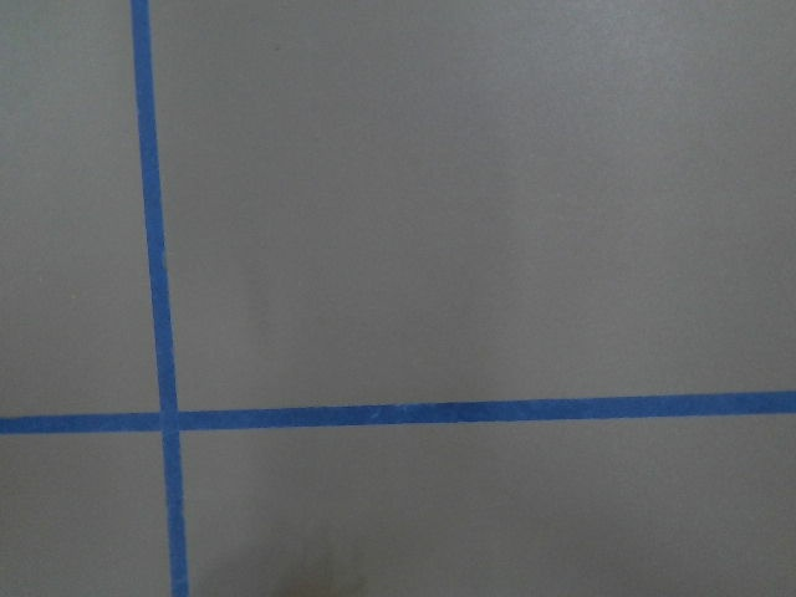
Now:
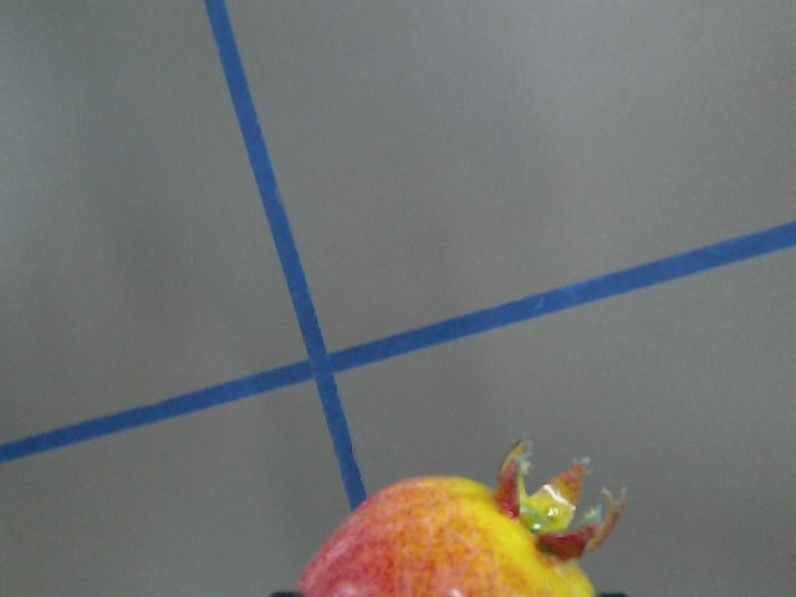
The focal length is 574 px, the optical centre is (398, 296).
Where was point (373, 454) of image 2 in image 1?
[199, 513]
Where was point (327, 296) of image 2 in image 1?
[189, 359]
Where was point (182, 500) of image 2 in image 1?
[18, 512]
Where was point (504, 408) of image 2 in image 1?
[323, 500]
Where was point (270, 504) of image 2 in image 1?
[97, 535]
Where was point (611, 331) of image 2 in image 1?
[432, 454]
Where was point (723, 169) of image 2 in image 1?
[559, 335]
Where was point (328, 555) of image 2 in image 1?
out of view
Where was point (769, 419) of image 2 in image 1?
[550, 567]
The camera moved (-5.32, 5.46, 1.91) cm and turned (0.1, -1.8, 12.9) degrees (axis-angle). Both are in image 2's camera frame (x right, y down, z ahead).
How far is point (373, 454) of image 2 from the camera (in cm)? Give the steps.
In image 1: (199, 513)
Lens distortion: small
With the camera's turn undone = (199, 513) rotated by (-0.1, 1.8, -12.9) degrees = (272, 549)
Disparity in x = 272 - 373 = -101 px
Pixels from centre = 272 - 398 = -126 px
Depth = (focal length · move right - pixels from centre · move ahead) / disparity = (574 · (-5.32) - (-126) · 1.91) / (-101) = (-3053.68 - (-240.66)) / (-101) = -2813.02 / (-101) = 27.9 cm
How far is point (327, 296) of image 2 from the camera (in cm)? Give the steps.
In image 1: (189, 359)
Lens distortion: small
With the camera's turn undone = (189, 359) rotated by (-0.1, 1.8, -12.9) degrees = (228, 402)
Disparity in y = 402 - 296 = 106 px
Pixels from centre = 402 - 296 = 106 px
Depth = (focal length · move down - pixels from centre · move ahead) / disparity = (574 · 5.46 - 106 · 1.91) / 106 = (3134.04 - 202.46) / 106 = 2931.58 / 106 = 27.7 cm
